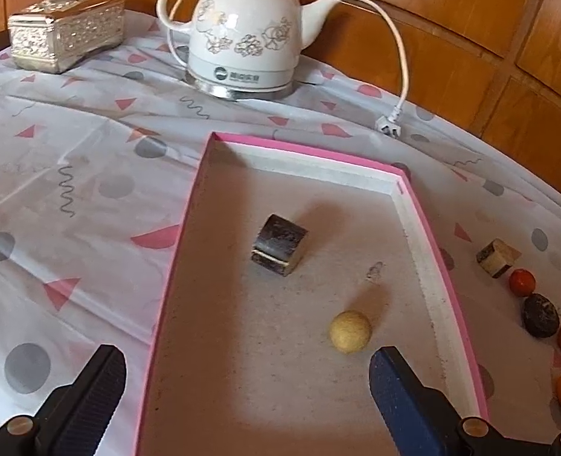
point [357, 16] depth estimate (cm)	47.8
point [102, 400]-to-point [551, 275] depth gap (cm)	27.7
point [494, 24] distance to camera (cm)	40.4
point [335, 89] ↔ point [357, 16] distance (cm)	12.2
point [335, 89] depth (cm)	52.2
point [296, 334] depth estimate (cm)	21.9
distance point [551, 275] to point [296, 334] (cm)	35.2
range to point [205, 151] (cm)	29.1
